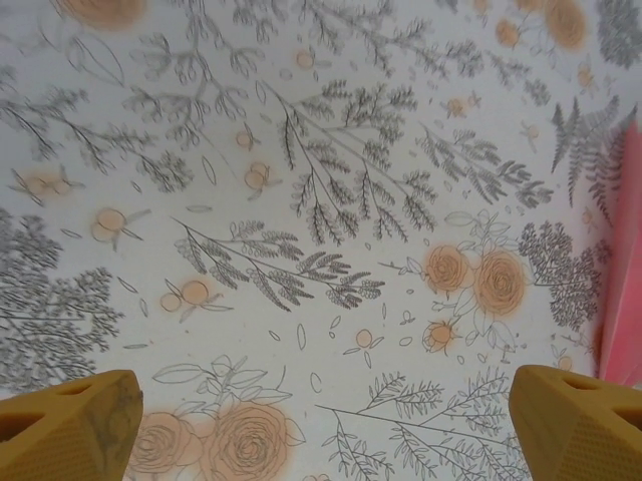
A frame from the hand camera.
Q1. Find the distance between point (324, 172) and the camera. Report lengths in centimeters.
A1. approximately 20.6 centimetres

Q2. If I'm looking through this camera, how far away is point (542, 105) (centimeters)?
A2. approximately 26.4 centimetres

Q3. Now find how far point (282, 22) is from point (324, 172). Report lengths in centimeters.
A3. approximately 8.0 centimetres

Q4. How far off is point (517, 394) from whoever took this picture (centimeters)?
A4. approximately 9.1 centimetres

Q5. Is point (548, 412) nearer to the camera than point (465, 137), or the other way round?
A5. point (548, 412)

